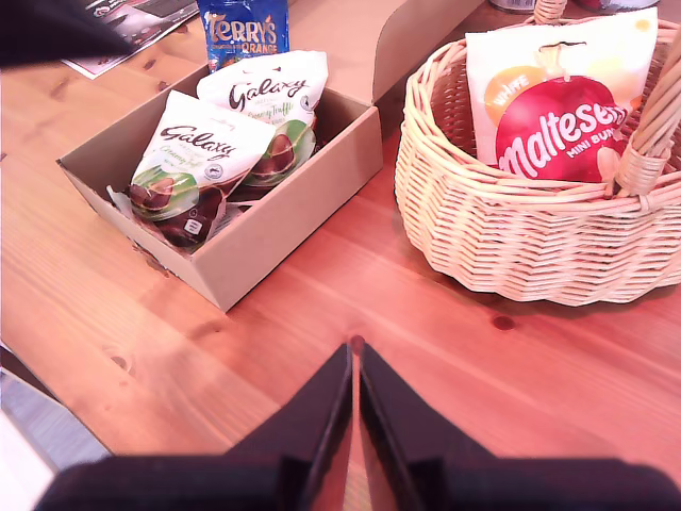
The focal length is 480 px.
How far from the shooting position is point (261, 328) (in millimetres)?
365

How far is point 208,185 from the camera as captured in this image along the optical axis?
0.40m

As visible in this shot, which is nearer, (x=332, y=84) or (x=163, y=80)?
(x=332, y=84)

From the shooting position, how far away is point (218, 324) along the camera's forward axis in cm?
37.3

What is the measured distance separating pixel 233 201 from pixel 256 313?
10.9 cm

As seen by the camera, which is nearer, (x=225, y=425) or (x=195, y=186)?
(x=225, y=425)

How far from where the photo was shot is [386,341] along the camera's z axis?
0.34m

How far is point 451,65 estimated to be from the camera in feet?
1.10

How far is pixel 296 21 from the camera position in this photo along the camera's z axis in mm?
517

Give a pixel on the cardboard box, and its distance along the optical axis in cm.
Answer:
(288, 224), 38.1 cm

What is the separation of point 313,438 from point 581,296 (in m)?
0.28

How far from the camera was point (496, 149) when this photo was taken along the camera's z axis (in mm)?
311

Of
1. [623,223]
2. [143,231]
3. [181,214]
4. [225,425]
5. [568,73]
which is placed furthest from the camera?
[181,214]

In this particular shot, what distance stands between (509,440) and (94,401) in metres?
0.28

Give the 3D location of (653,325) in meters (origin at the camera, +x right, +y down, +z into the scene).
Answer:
(0.203, 0.044, 0.321)

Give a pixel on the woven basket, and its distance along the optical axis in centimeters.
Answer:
(511,235), 28.1 centimeters

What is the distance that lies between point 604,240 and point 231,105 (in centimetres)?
32.6

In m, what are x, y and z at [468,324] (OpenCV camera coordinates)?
(0.086, 0.047, 0.341)

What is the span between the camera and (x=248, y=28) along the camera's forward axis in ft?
1.48
